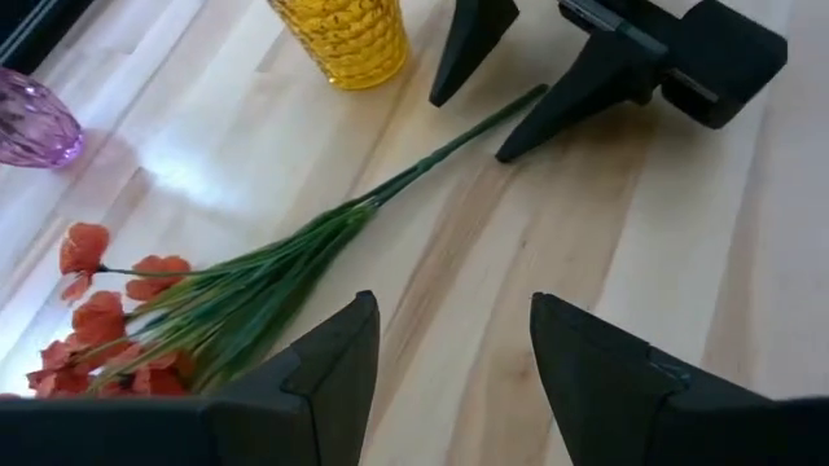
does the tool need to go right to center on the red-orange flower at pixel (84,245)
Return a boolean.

false

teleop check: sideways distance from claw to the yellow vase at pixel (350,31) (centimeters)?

left: 4.8 centimeters

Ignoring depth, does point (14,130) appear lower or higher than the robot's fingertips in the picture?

higher

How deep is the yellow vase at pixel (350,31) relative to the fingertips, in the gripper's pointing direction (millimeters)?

155 millimeters

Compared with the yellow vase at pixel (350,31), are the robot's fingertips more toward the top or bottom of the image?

bottom

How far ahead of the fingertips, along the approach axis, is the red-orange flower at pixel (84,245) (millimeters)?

77 millimeters

